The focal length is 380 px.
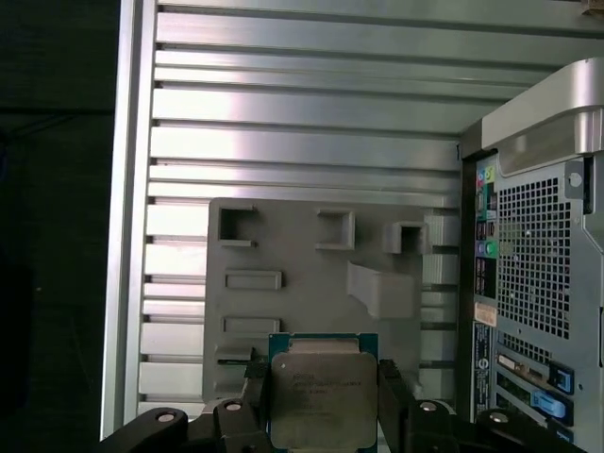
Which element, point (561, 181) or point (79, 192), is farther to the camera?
point (79, 192)

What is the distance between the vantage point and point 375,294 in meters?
0.241

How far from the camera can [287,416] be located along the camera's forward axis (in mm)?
148

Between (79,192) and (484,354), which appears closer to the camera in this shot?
(484,354)

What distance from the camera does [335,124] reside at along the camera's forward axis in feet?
1.277

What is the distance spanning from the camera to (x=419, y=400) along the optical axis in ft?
0.375

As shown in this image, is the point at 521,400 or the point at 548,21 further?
the point at 548,21

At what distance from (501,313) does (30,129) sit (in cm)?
140.0

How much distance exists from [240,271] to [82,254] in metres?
1.066

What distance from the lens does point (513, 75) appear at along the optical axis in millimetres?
398

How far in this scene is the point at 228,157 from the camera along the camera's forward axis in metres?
0.385

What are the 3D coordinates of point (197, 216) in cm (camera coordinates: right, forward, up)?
(-10.4, 38.2, 1.4)

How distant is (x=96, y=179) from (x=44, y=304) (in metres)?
0.434

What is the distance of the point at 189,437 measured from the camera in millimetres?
102

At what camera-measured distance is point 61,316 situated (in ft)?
3.924

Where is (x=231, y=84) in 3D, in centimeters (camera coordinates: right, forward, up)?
(-7.1, 38.7, 15.1)

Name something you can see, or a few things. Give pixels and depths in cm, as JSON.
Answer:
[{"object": "silver slatted aluminium table", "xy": [302, 124], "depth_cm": 38.8}]

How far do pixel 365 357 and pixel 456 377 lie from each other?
0.286 metres
